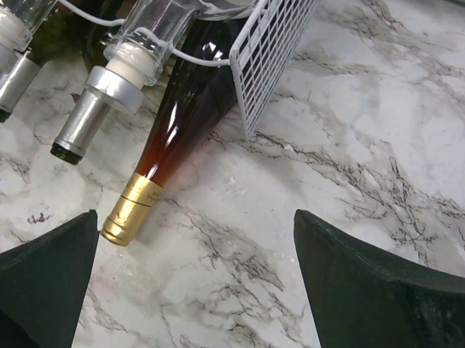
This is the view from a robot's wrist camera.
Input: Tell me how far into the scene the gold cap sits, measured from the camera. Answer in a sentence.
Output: The camera depth at the gold cap is 28.5 cm.
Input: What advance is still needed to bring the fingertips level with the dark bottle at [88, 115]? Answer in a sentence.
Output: In the gripper's forward direction, the gap from the tips to the dark bottle at [88, 115] measures 15.5 cm.
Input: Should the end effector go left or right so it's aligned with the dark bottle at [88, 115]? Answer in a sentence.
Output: Measured against the claw, the dark bottle at [88, 115] lies left.
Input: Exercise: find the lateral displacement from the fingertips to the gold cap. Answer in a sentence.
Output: The side-to-side move that centers the gripper on the gold cap is 5.0 cm to the left.
